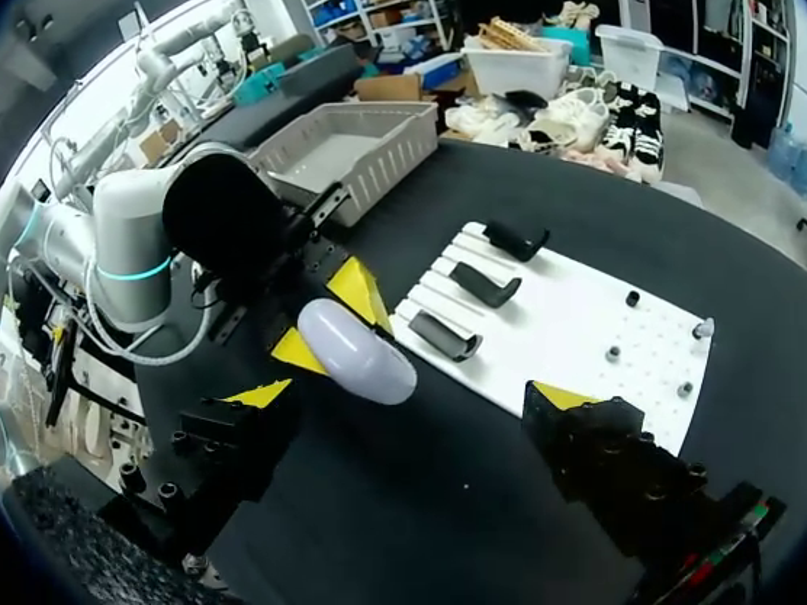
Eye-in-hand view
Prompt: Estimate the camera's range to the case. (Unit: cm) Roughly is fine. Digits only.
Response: 11

